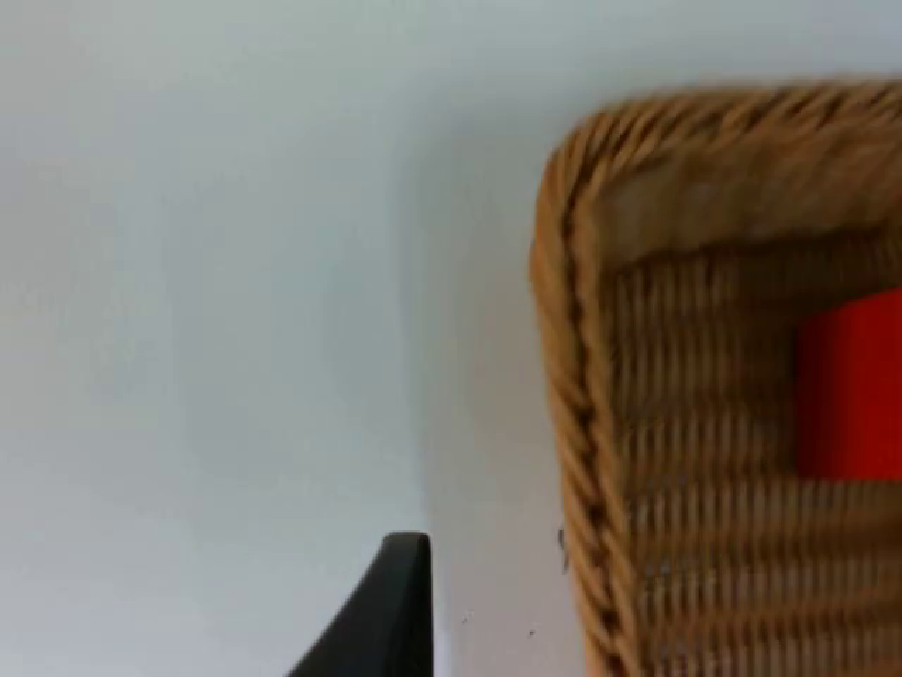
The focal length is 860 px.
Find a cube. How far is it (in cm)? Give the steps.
Position in the image: (853, 380)
Opposite edges: (848, 303), (848, 478)
Apparent size = 478 - 303 = 175 px
Real size ≈ 4.9 cm
Depth = focal length · real size / apparent size = 860 · 4.9 / 175 = 24.1 cm
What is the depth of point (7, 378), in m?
0.241
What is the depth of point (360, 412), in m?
0.260
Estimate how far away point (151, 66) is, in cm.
25.1
